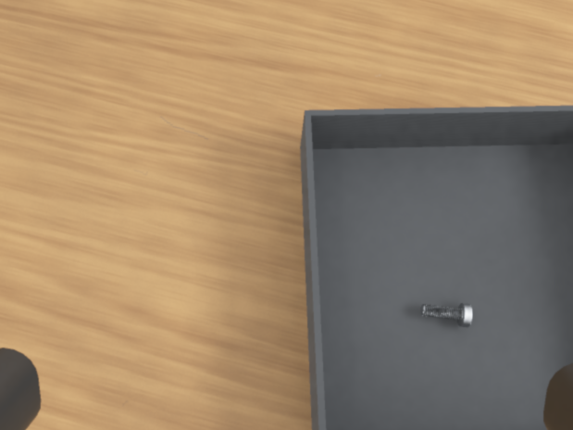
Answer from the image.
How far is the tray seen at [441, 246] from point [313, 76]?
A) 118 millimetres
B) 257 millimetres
A
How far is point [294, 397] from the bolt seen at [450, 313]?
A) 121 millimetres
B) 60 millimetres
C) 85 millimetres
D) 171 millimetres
C
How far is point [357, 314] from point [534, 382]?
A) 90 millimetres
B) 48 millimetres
A
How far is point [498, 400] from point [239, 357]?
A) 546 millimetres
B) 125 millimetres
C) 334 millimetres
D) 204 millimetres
B
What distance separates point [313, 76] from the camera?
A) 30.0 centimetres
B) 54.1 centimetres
A
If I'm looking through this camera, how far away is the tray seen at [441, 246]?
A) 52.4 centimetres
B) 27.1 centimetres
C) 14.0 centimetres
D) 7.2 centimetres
B
